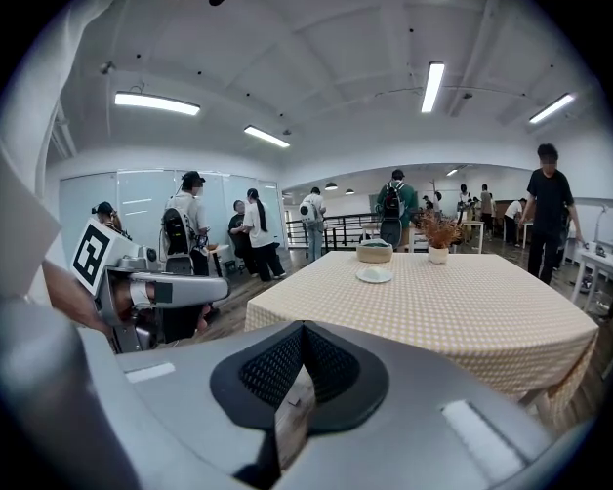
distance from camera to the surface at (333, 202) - 7.07m
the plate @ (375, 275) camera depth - 0.59m
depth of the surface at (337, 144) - 3.50m
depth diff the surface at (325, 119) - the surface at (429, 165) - 0.45m
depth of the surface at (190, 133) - 2.12m
